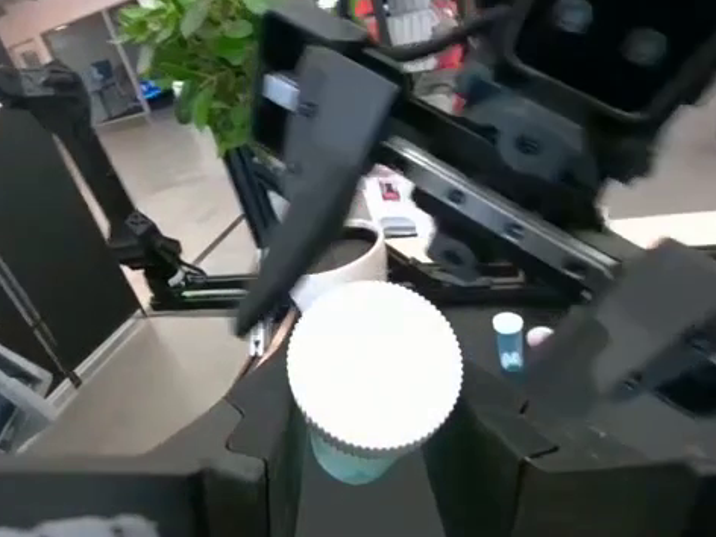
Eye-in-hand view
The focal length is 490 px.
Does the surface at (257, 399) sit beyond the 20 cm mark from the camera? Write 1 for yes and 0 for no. 0
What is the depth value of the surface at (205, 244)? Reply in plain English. Estimated at 313.3 cm.
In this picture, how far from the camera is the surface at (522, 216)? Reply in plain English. Roughly 15.8 cm.
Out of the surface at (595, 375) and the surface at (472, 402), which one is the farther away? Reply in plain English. Looks like the surface at (595, 375).
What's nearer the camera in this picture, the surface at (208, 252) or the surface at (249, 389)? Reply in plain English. The surface at (249, 389) is the nearer one.
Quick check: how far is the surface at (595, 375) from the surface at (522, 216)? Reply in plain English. 5.4 cm
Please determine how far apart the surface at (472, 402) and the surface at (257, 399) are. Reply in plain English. They're about 3.2 cm apart.
